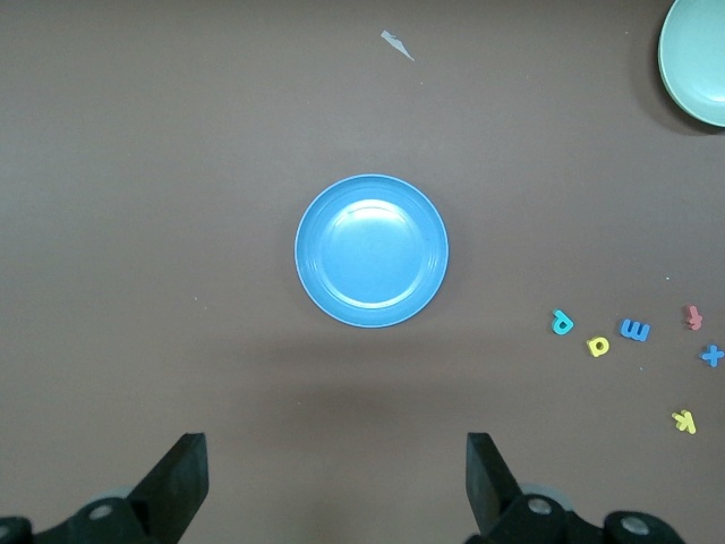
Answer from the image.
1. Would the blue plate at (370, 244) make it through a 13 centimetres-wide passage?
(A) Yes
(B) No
(B)
